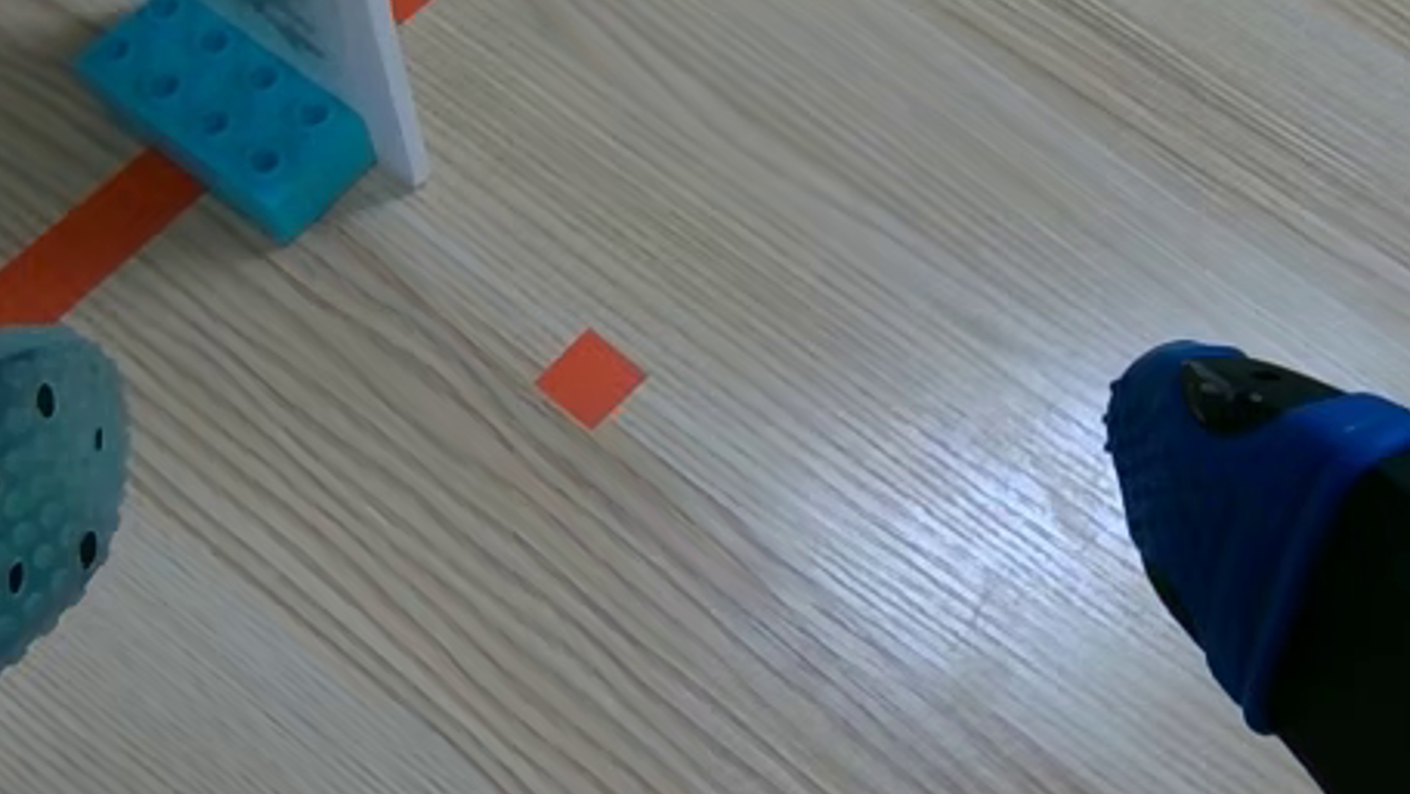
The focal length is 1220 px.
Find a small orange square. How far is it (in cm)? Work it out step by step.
Location: (592, 375)
Edges: (564, 407), (618, 353)
Size in the image = √((618 - 564)² + (407 - 353)²) = 76 px
Actual size ≈ 1.9 cm
Depth = focal length · actual size / size in the image = 1220 · 1.9 / 76 = 30.5 cm
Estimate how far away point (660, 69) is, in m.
0.336
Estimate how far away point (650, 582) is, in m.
0.279
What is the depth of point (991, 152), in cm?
34.0
